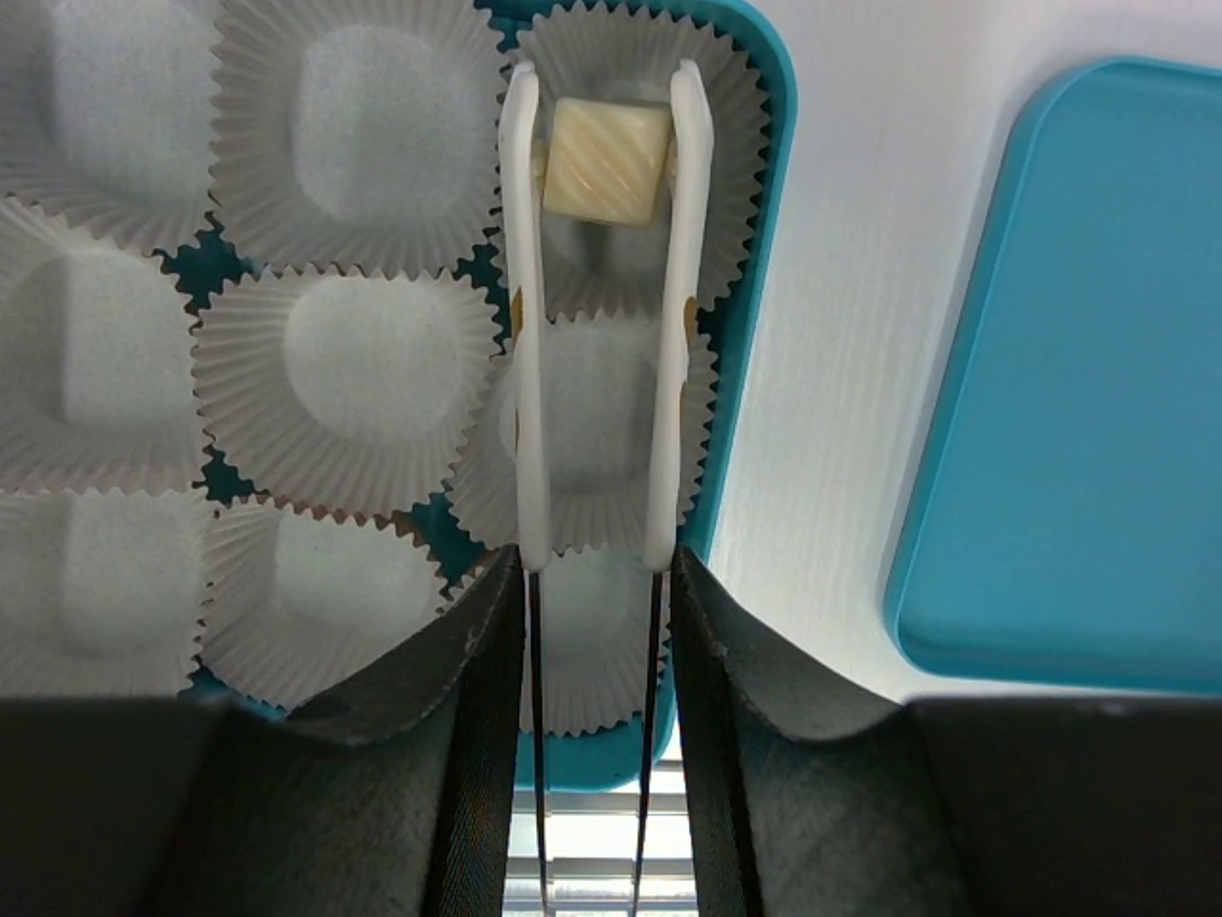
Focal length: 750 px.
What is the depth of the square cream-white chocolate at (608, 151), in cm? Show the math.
Physical size: about 2.1 cm
Opposite edges: (599, 220), (615, 103)
Size in pixels = sqrt((615 - 599)^2 + (220 - 103)^2) = 118 px
Depth = focal length * physical size / size in pixels = 750 * 2.1 / 118 = 13.3 cm
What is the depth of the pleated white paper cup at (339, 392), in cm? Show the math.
Physical size: about 6.7 cm
Opposite edges: (197, 386), (479, 398)
Size in pixels = sqrt((479 - 197)^2 + (398 - 386)^2) = 282 px
Depth = focal length * physical size / size in pixels = 750 * 6.7 / 282 = 17.8 cm
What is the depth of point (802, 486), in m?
0.23
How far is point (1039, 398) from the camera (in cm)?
22.7
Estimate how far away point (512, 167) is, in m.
0.14
